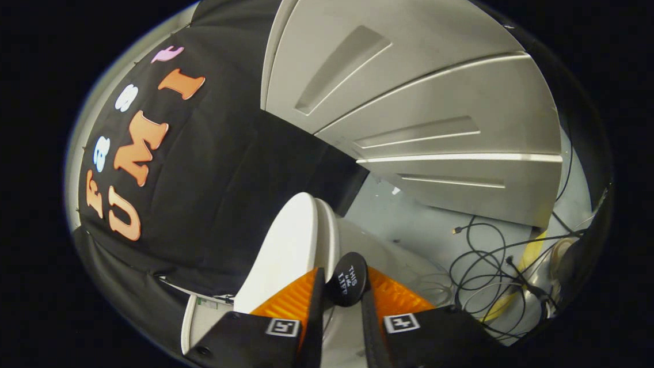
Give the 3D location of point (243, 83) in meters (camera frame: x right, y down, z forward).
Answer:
(-0.450, -0.610, 0.792)

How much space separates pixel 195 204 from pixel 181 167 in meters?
0.24

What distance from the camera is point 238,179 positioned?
2.893 feet

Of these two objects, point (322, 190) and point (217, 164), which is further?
point (322, 190)

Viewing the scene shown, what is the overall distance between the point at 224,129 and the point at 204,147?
13.9cm

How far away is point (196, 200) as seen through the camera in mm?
808

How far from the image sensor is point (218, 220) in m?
0.87

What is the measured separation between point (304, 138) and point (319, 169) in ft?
0.70

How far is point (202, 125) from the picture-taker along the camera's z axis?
2.500ft

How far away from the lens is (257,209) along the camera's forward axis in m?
0.94

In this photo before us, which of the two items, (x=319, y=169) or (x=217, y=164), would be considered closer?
(x=217, y=164)

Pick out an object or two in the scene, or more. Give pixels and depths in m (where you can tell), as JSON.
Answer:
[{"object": "yellow strip", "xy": [495, 310]}, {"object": "black cloth wall", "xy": [224, 169], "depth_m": 0.846}, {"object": "white toilet lid", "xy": [284, 255]}, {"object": "white tank", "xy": [201, 319]}]

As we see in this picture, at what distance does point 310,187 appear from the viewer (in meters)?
1.04

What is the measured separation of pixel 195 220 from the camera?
0.82 meters

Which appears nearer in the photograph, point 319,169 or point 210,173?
point 210,173

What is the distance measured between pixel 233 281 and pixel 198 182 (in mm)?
733

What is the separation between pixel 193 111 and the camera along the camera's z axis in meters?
0.72

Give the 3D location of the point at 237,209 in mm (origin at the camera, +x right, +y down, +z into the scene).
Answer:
(-472, 148, 904)
